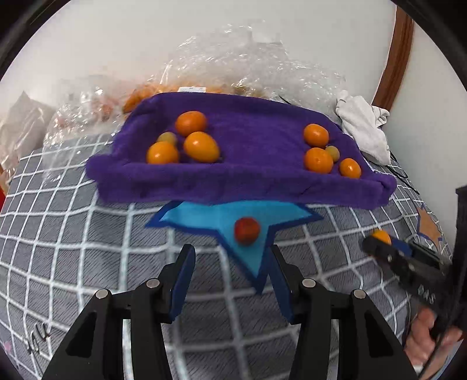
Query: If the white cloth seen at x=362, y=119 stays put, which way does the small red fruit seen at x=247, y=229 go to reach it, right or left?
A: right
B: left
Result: A
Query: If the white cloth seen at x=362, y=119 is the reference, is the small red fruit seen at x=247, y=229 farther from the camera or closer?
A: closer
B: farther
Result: A
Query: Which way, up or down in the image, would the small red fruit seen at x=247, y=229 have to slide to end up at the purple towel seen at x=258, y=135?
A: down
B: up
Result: B
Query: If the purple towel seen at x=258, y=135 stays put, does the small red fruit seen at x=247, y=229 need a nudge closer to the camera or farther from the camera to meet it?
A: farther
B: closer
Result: A
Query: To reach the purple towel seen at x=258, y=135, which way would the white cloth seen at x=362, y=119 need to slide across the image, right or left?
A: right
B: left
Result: B
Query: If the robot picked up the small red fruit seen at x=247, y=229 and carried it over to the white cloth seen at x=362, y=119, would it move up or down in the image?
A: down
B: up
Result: B
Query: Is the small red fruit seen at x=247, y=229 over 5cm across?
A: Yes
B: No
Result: B
